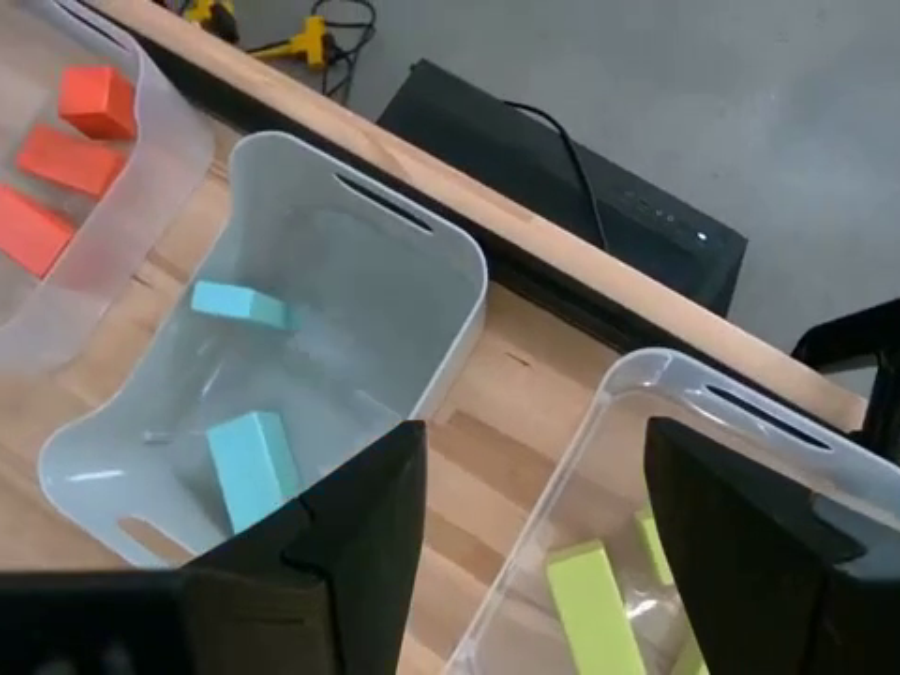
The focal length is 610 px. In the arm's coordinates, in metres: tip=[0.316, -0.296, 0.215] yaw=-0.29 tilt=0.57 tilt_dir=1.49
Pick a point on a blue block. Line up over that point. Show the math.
Blue block: at (246, 441)
Going straight down, the gripper lands at: (560, 453)
Offset right in the image ≈ -0.158 m
Offset up in the image ≈ 0.006 m
Image right, in the arm's axes = (cos(yaw), sin(yaw)) = (cos(-0.29), sin(-0.29)) = (0.958, -0.286)
Image up, in the arm's axes = (-sin(yaw), cos(yaw)) = (0.286, 0.958)
Move = offset right × image right + offset up × image up = -0.158 × (0.958, -0.286) + 0.006 × (0.286, 0.958) = (-0.150, 0.051) m
New position = tip + move = (0.316, -0.296) + (-0.150, 0.051) = (0.166, -0.245) m
Distance to move = √((-0.150)² + 0.051²) = 0.158 m
Already lined up (within 0.02 m)? 0.158 ≥ 0.02, so no
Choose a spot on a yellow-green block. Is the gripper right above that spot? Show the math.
Yellow-green block: at (597, 627)
Going straight down, the gripper lands at: (560, 453)
Offset right in the image ≈ 0.015 m
Offset up in the image ≈ -0.080 m
Image right, in the arm's axes = (cos(yaw), sin(yaw)) = (cos(-0.29), sin(-0.29)) = (0.958, -0.286)
Image up, in the arm's axes = (-sin(yaw), cos(yaw)) = (0.286, 0.958)
Move = offset right × image right + offset up × image up = 0.015 × (0.958, -0.286) + (-0.080) × (0.286, 0.958) = (-0.009, -0.081) m
New position = tip + move = (0.316, -0.296) + (-0.009, -0.081) = (0.307, -0.377) m
Distance to move = √((-0.009)² + (-0.081)²) = 0.081 m
Lined up (within 0.02 m)? 0.081 ≥ 0.02, so no
